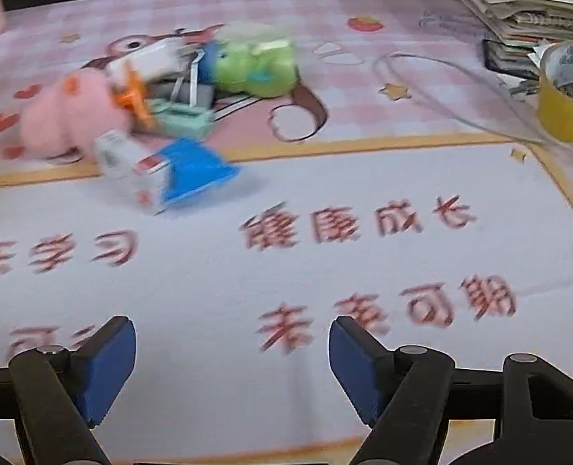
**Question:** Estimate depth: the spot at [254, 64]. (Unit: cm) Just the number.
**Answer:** 34.9

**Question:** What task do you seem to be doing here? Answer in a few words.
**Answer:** Picking up small items from a table

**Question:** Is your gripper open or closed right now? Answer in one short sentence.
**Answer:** My gripper is open.

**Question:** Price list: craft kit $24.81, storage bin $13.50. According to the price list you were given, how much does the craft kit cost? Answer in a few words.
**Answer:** $24.81

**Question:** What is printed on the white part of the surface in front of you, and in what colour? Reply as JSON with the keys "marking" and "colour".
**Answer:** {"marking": "written characters", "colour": "red"}

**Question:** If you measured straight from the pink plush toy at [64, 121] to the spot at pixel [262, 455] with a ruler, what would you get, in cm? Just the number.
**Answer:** 23.1

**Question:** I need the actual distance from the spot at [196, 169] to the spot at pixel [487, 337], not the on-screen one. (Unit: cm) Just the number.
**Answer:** 17.7

